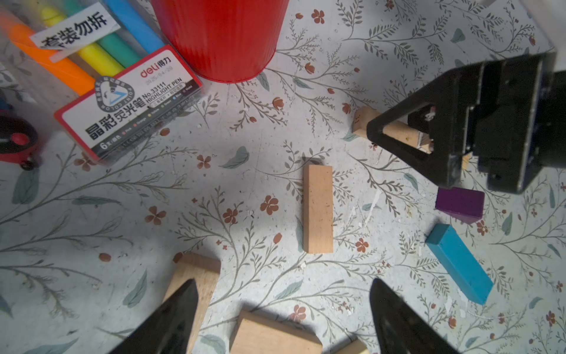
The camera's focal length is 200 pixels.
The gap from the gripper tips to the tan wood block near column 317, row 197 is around 3.9 inches.
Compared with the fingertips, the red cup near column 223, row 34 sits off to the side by 1.5 inches to the left.
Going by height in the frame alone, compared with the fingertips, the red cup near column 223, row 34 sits higher.
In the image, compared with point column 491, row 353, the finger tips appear higher.
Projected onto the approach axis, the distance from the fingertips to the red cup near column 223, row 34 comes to 3.8 inches.
